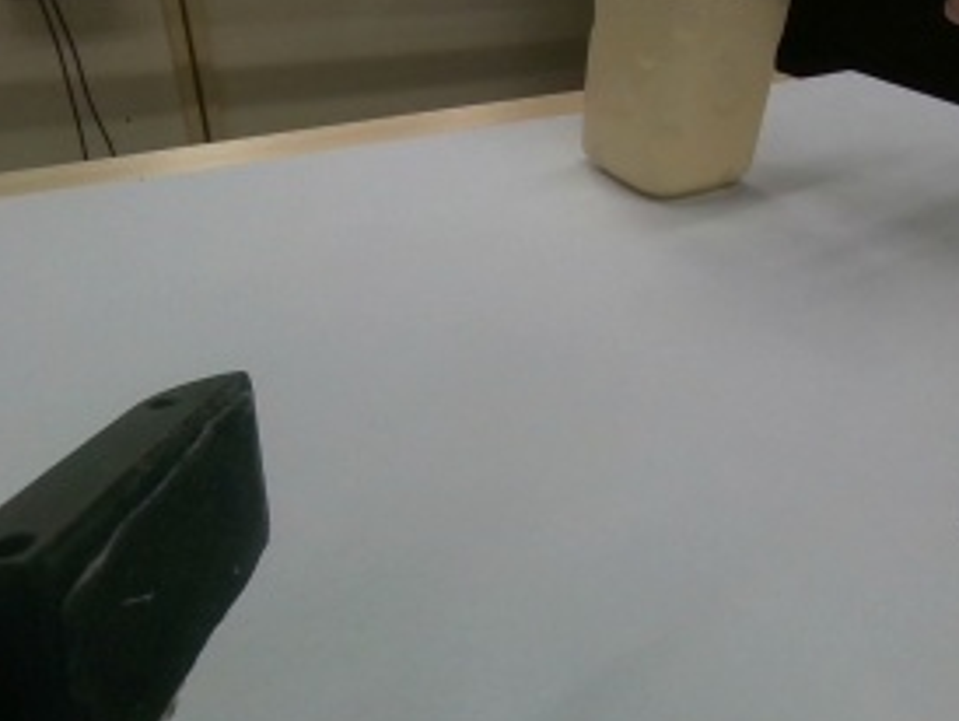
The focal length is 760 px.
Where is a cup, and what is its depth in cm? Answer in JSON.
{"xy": [684, 40], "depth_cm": 36.5}
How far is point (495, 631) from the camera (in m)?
0.192
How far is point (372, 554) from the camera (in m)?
0.209
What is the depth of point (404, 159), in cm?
44.5
